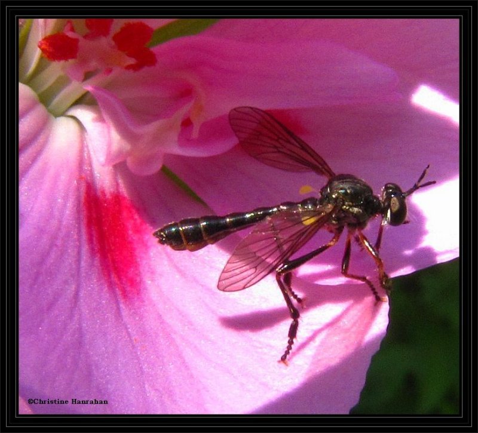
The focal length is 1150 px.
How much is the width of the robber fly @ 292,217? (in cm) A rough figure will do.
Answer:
1 cm
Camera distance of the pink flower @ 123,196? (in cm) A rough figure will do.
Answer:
5 cm
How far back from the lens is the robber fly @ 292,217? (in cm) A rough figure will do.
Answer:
5 cm
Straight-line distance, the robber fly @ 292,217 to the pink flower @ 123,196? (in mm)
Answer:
7 mm
